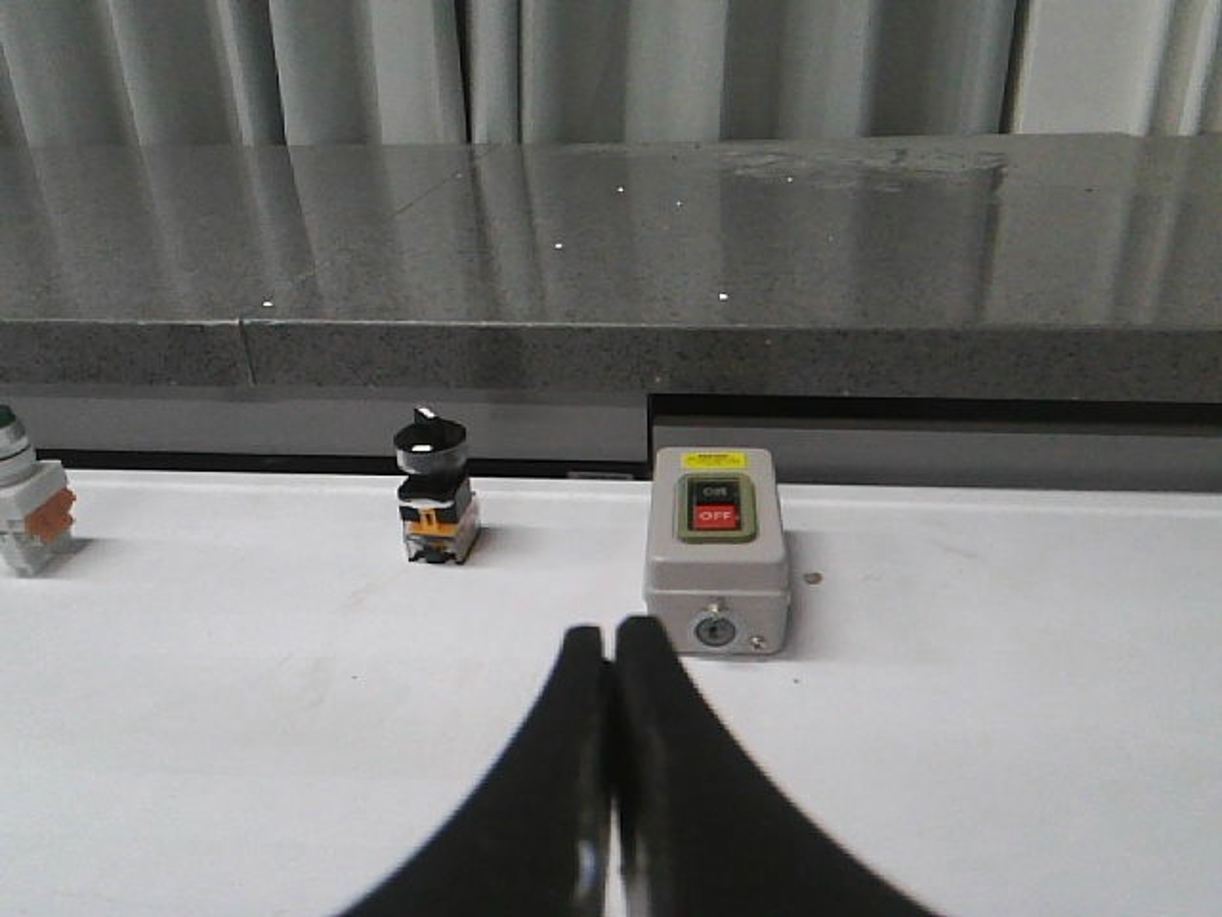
The width across the grey boxy switch housing works out to 5.5 centimeters.
